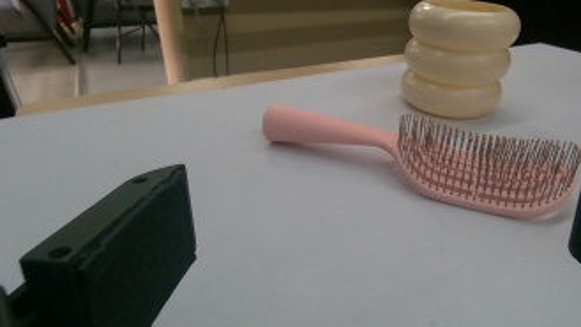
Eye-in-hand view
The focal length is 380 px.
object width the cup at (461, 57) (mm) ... 100
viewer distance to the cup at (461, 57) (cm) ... 35
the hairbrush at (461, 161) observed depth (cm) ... 26
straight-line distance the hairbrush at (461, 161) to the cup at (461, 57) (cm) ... 13
